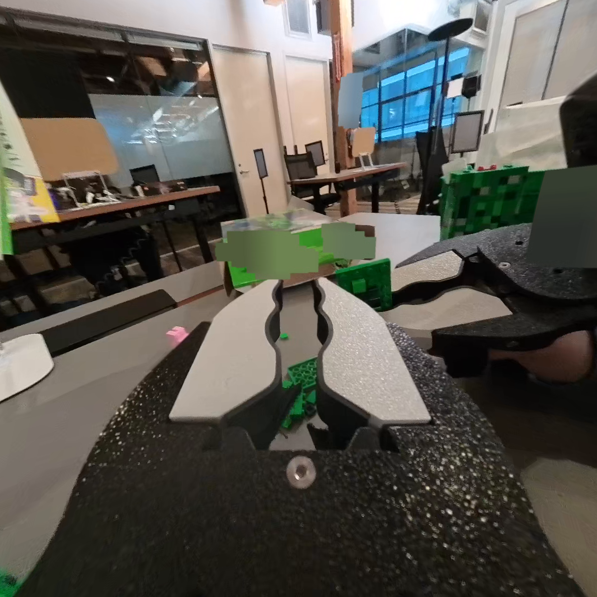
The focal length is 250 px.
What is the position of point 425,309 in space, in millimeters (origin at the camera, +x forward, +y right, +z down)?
(150, 76, 7)

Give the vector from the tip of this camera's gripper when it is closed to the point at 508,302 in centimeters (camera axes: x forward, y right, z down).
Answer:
(-0.8, 11.4, 1.1)

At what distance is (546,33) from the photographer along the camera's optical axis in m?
3.947

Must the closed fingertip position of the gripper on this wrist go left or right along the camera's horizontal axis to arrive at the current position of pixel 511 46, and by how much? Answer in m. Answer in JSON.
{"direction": "right", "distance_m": 3.616}

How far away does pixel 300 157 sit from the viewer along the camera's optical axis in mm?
3241

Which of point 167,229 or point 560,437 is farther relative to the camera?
point 167,229

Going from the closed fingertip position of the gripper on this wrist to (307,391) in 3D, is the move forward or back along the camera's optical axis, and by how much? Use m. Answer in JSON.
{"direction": "forward", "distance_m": 0.077}

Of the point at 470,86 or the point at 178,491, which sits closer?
the point at 178,491

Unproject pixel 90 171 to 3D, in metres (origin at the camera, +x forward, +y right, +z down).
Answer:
(1.237, -1.026, -0.629)

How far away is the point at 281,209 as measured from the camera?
4.508m

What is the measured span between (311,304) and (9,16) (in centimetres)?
405.1

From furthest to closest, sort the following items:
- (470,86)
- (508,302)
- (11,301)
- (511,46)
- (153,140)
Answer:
(511,46), (470,86), (153,140), (11,301), (508,302)

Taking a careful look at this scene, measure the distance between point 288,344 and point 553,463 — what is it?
217 mm

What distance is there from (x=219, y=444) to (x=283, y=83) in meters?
5.107

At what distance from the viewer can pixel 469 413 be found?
65mm

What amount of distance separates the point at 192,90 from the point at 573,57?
5.686 meters

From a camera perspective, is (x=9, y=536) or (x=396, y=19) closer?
(x=9, y=536)

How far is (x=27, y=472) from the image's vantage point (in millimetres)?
190

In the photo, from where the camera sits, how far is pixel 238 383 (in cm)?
7.2

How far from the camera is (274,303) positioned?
10.4 cm

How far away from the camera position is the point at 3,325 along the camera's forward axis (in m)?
1.389

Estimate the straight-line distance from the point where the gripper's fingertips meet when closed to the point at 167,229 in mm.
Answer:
2718

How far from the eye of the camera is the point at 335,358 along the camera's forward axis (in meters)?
0.080

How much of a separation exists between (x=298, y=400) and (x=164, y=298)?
34.6cm

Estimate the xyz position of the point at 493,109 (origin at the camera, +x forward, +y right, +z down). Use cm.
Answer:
(450.2, 350.2, -339.5)

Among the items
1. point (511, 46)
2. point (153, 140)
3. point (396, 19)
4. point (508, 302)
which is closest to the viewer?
point (508, 302)

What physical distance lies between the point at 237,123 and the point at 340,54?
1.580 m
